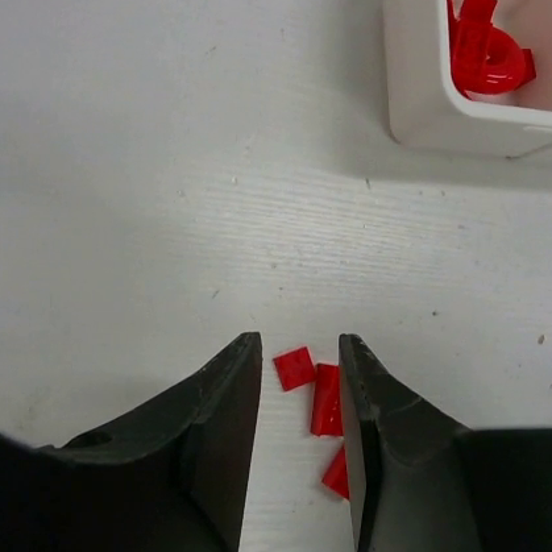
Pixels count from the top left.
What's the camera depth reading for the red lego at (295, 372)?
228mm
What width must the gripper clear to close on the red lego at (295, 372)?
15mm
